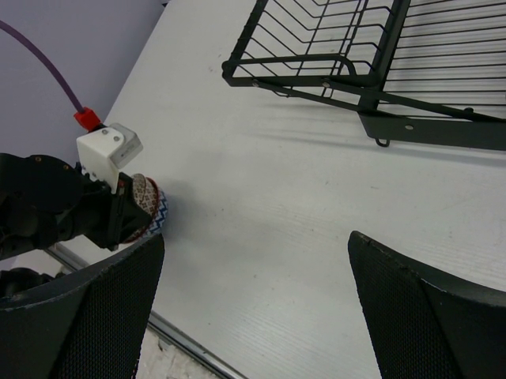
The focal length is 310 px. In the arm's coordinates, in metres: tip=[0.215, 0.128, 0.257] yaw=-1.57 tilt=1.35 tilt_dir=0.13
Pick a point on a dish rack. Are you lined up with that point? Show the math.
Dish rack: pixel (417, 66)
Where the gripper would land if it went straight down: (369, 292)
Error right in the picture ≈ 0.104 m
Error up in the picture ≈ 0.286 m
Picture right, in the arm's axes = (cos(yaw), sin(yaw)) = (cos(-1.57), sin(-1.57)) = (0.001, -1.000)
Picture up, in the arm's axes = (-sin(yaw), cos(yaw)) = (1.000, 0.001)
Move = error right × picture right + error up × picture up = 0.104 × (0.001, -1.000) + 0.286 × (1.000, 0.001) = (0.286, -0.104) m
Target = tip + move = (0.215, 0.128) + (0.286, -0.104) = (0.501, 0.024) m
Length of the move = √(0.286² + (-0.104)²) = 0.304 m
Lined up (within 0.02 m)? 0.304 ≥ 0.02, so no
